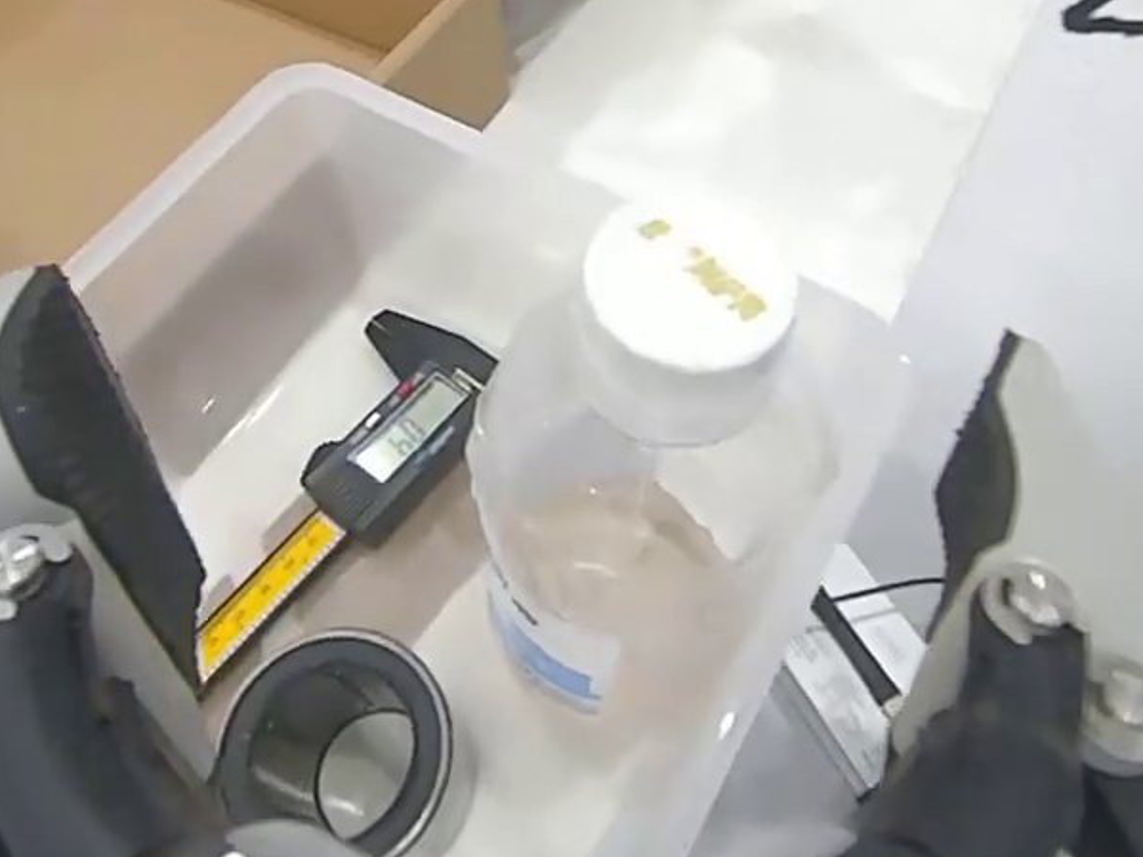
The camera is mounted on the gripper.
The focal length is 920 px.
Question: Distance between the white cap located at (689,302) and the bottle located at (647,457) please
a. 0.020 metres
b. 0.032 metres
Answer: b. 0.032 metres

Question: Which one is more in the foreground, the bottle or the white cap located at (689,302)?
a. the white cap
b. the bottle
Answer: a. the white cap

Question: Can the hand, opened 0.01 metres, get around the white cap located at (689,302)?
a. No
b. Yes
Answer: a. No

